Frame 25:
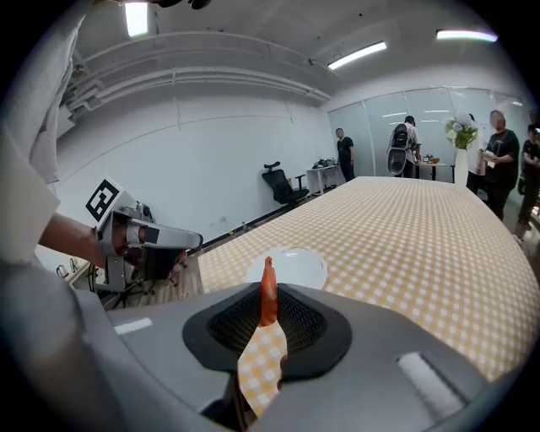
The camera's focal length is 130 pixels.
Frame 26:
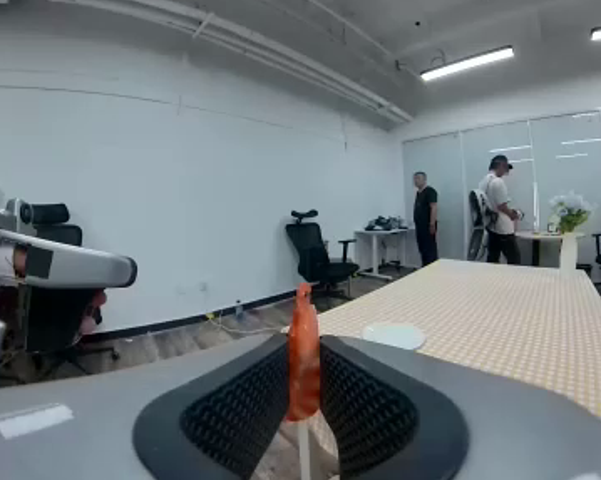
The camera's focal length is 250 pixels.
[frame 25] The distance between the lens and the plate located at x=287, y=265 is 25 centimetres.
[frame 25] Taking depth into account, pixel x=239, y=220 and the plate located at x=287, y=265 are 222 centimetres apart.
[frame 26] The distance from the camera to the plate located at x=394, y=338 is 59 centimetres.
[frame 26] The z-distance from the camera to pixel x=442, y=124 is 362 centimetres.
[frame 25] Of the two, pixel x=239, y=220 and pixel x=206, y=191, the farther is pixel x=239, y=220.
